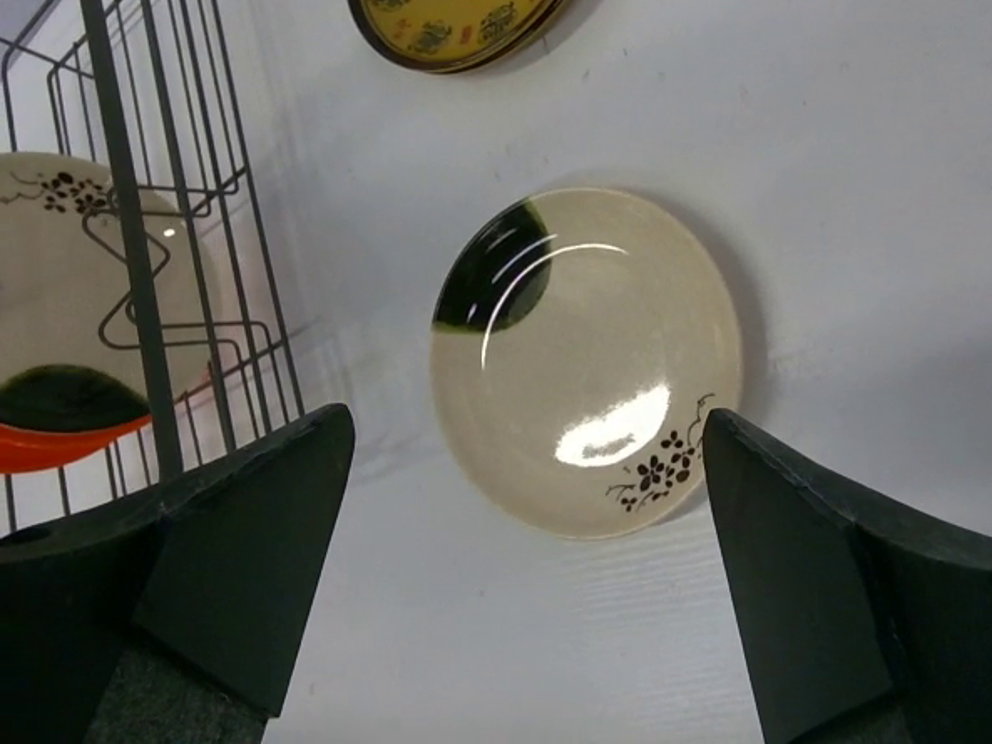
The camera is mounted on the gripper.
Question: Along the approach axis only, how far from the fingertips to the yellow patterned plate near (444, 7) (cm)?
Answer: 25.8

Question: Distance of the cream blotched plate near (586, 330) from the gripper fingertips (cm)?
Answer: 14.7

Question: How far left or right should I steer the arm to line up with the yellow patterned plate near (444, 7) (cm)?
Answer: left 4.9

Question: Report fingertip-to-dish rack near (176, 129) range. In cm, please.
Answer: 44.0

